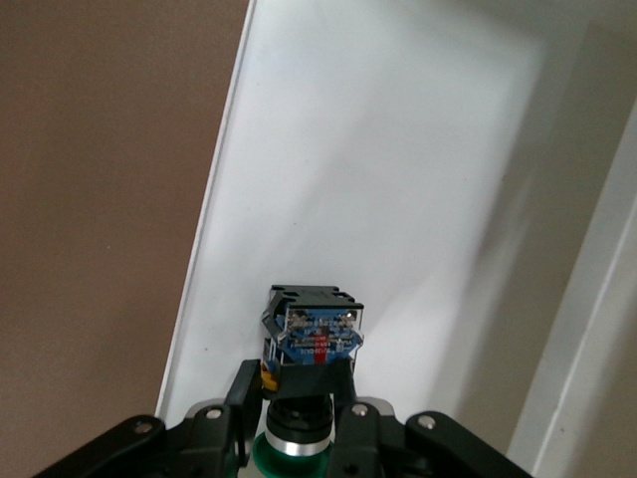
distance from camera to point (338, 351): 6.5 inches.
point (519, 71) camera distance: 7.1 inches.
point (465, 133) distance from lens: 7.1 inches.
